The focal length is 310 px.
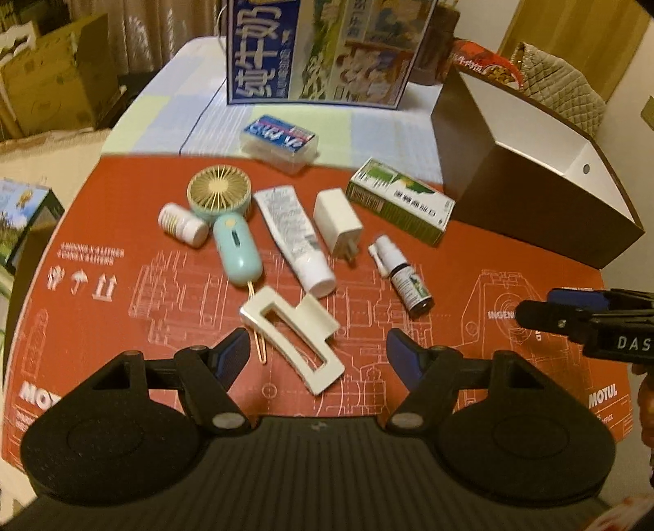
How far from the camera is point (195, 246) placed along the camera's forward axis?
276 millimetres

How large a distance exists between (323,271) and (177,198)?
18.4cm

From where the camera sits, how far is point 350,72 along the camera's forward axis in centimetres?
38.6

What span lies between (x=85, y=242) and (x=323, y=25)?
389 mm

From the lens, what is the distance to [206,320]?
24.1 cm

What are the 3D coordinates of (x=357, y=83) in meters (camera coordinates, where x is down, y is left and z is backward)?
(-0.267, -0.058, -0.405)

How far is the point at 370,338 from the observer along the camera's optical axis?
0.26 meters

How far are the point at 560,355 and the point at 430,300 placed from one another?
0.20 metres

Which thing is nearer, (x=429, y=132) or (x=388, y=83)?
(x=388, y=83)

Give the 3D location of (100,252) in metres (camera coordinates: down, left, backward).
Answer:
(-0.008, 0.223, -0.254)

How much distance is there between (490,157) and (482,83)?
244mm

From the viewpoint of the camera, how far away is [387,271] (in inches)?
11.16

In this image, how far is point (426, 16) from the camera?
304 mm

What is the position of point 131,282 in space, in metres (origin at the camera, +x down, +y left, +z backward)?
(0.021, 0.174, -0.245)

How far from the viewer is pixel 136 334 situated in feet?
0.73

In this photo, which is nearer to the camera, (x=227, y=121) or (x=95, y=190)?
(x=95, y=190)

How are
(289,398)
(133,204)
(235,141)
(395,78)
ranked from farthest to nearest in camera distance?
1. (395,78)
2. (235,141)
3. (133,204)
4. (289,398)

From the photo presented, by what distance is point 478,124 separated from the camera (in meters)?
0.28

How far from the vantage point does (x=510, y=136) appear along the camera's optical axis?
0.46 metres

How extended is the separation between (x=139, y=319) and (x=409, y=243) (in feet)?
0.91

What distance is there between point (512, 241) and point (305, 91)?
362 millimetres

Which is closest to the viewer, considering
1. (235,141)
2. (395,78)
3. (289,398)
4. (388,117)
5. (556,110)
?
(289,398)

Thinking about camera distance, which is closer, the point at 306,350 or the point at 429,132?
the point at 306,350
